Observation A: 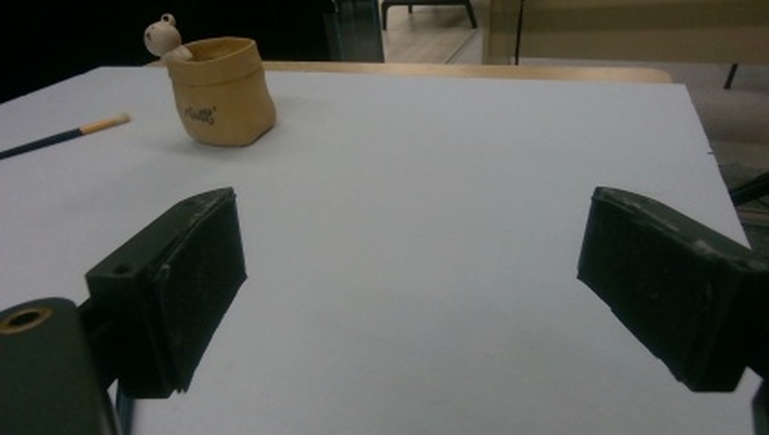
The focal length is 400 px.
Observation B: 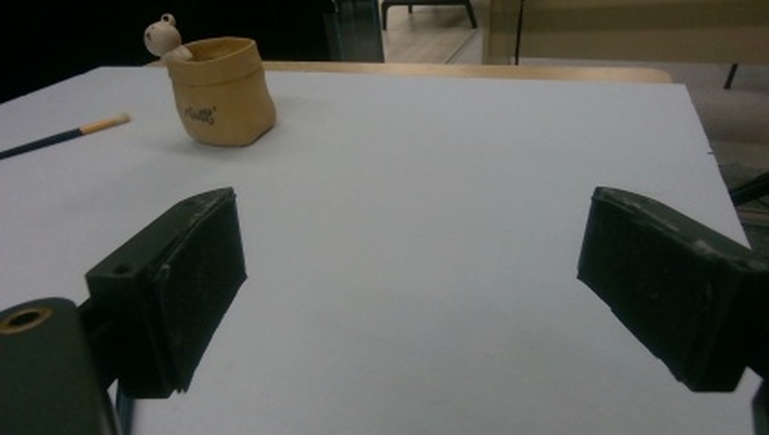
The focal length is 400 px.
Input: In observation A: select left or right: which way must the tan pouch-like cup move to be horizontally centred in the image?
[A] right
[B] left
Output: [A] right
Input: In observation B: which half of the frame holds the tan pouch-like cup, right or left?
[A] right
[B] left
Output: [B] left
